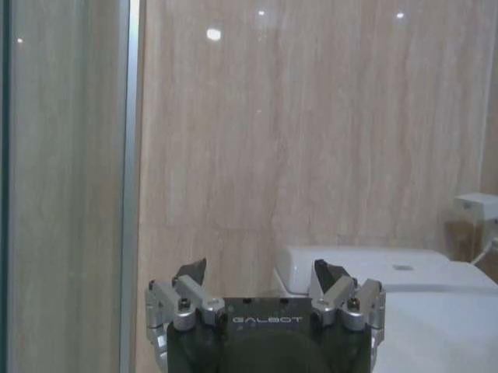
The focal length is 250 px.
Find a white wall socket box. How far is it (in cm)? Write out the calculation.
Location: (478, 206)
Opposite edges: (476, 193), (476, 221)
Size in pixels = 221 - 193 = 28 px
Physical size ~ 7.3 cm
Depth = focal length * physical size / size in pixels = 250 * 7.3 / 28 = 65.2 cm
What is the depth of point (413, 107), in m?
0.781
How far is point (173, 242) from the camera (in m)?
0.696
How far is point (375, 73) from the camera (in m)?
0.757
